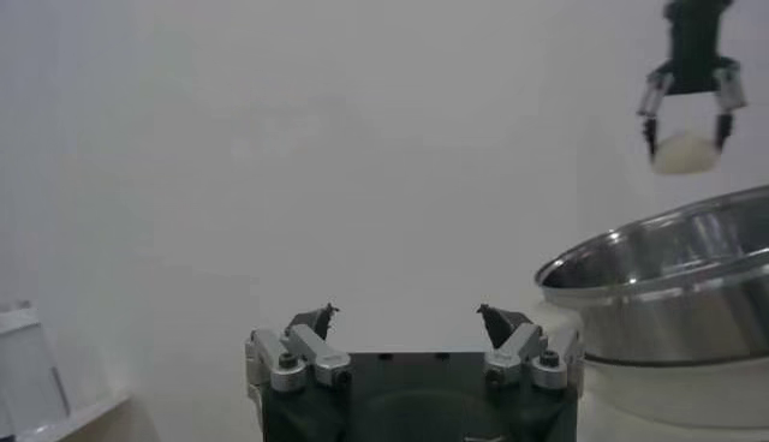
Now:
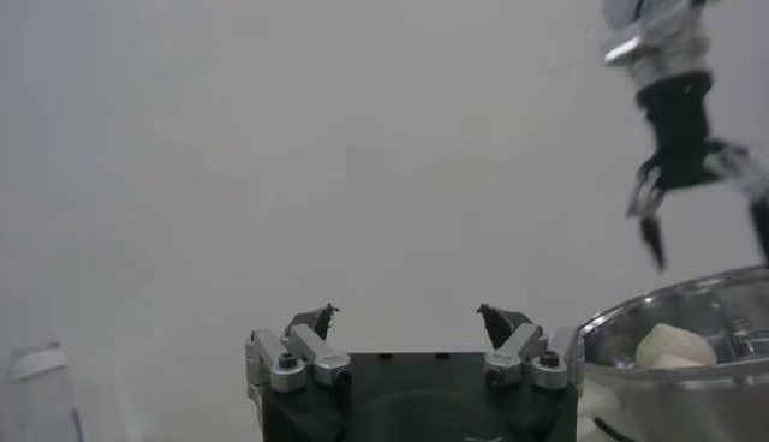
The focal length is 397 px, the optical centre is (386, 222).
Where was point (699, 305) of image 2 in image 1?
[661, 240]
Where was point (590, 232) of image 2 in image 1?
[561, 177]
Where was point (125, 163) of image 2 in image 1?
[84, 115]
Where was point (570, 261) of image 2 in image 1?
[541, 206]
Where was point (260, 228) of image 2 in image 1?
[232, 180]
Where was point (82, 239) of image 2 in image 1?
[44, 196]
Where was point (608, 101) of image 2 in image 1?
[580, 45]
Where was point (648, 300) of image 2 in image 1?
[613, 237]
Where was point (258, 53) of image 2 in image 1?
out of view
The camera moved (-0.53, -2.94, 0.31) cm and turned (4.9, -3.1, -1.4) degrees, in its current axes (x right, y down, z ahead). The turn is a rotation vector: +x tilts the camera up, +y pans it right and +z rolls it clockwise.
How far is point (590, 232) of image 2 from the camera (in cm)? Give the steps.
Match in image 1: (561, 177)
Lens distortion: small
Without the rotation = (561, 177) rotated by (-4.9, 3.1, 1.4) degrees = (587, 215)
Disparity in y = 215 - 232 = -17 px
Pixels from centre = 215 - 222 = -7 px
Depth = (focal length · move down - pixels from centre · move ahead) / disparity = (397 · (-2.94) - (-7) · 0.31) / (-17) = (-1167.18 - (-2.17)) / (-17) = -1165.01 / (-17) = 68.5 cm
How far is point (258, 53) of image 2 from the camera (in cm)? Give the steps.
Match in image 1: out of view, so can't triangulate
Depth ≈ 65.4 cm
